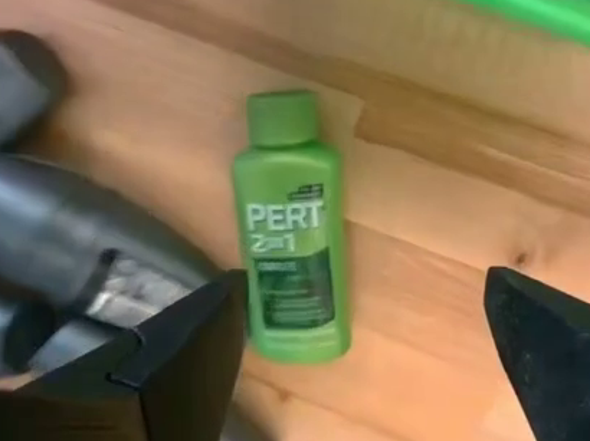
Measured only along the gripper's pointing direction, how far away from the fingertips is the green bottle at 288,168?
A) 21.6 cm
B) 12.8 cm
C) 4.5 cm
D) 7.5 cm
C
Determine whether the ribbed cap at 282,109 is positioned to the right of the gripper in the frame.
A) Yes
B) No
B
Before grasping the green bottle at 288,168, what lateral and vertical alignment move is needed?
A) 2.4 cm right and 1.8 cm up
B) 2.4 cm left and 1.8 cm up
B
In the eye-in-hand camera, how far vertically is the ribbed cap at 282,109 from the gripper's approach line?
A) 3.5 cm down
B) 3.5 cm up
B
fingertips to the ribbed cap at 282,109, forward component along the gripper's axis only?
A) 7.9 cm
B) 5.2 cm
B
